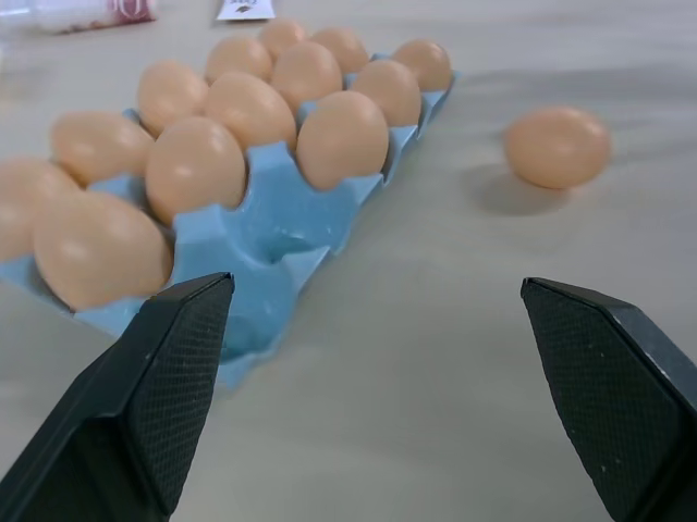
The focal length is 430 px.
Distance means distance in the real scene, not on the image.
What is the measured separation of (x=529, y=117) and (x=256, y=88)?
13.3cm

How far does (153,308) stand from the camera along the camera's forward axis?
0.073 m

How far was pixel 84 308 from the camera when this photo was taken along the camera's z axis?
14.2cm

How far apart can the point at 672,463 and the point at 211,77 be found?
0.842 feet

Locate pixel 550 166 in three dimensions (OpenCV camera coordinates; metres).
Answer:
(0.097, -0.046, 0.205)

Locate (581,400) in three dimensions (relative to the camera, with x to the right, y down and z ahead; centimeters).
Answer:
(4.2, 2.5, 7.7)

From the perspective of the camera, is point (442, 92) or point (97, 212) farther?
point (442, 92)

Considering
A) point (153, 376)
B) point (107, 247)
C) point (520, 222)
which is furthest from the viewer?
point (520, 222)

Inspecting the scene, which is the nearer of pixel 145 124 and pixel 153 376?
pixel 153 376

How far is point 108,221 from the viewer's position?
141 millimetres

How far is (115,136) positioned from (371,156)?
0.357 feet

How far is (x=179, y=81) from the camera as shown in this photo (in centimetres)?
21.3

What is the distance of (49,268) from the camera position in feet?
0.453

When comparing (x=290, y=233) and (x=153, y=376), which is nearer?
(x=153, y=376)

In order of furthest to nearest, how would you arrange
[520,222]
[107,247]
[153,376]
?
[520,222], [107,247], [153,376]

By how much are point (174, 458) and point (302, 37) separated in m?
0.272

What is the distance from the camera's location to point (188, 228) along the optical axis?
151 millimetres

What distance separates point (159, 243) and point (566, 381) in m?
0.132

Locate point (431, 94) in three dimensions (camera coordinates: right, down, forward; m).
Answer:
(0.046, -0.094, 0.238)

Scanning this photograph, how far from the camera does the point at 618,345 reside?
6.8 centimetres

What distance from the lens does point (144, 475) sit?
2.37 inches

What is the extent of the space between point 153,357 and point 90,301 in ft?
0.322

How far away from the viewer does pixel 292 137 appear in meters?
0.204
